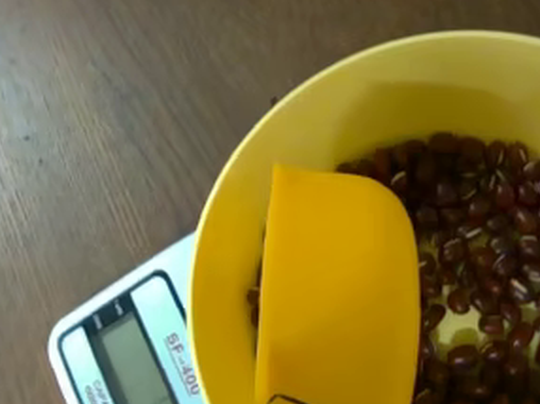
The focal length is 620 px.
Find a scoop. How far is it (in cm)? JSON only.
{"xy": [338, 329], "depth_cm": 10.8}
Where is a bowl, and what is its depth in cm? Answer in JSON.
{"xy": [482, 84], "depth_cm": 15.1}
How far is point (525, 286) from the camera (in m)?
0.164
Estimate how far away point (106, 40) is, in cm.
27.1
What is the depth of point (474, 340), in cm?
16.8
